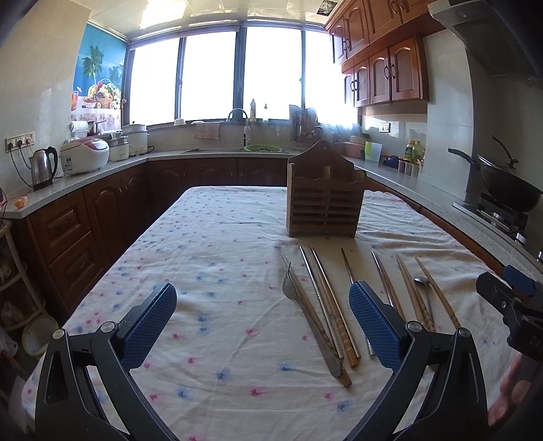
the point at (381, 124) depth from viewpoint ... 1556 millimetres
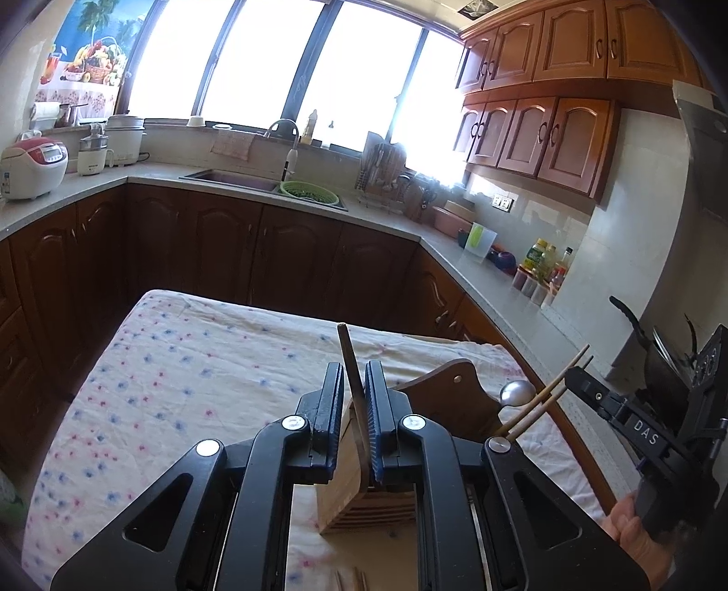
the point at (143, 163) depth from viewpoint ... 1177 millimetres
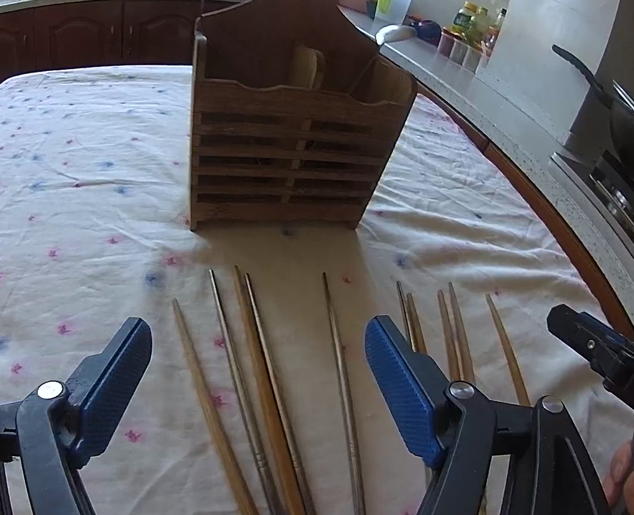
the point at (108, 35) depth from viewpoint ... 861 millimetres
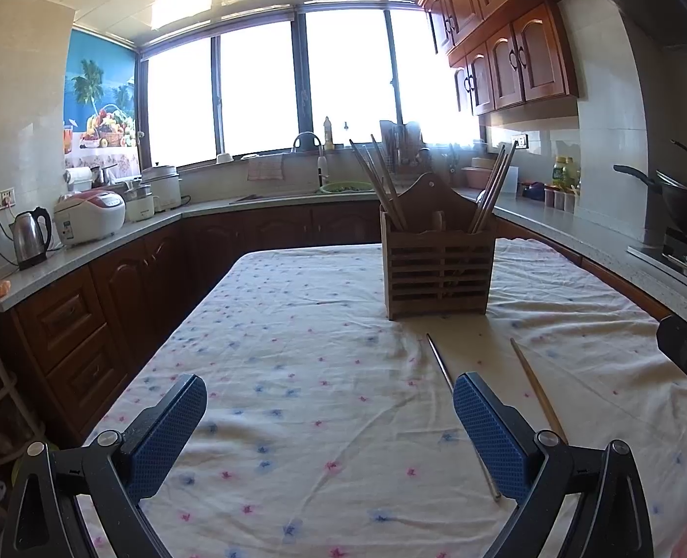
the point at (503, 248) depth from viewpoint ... 653 millimetres
